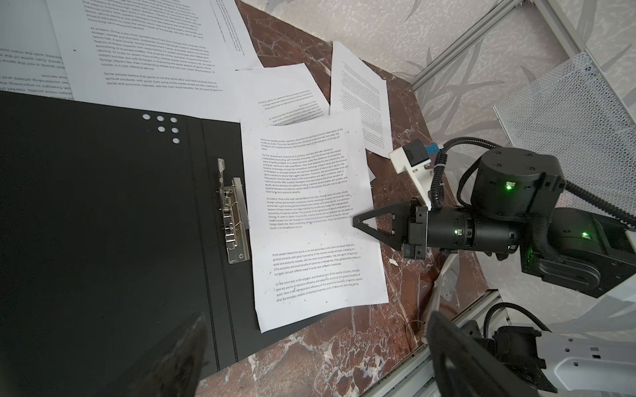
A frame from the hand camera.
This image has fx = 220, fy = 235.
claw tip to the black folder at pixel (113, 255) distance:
24.4cm.
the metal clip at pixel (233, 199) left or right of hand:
Left.
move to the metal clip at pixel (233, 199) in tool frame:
11.2cm left / 5.2cm down / 21.4cm forward.
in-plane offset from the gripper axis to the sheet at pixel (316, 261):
0.4cm right / 15.7cm down.
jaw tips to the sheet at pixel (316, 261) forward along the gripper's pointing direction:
21.5cm.
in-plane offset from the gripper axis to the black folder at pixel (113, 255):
20.4cm left / 6.2cm down.
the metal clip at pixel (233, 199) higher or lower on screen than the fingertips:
Higher.
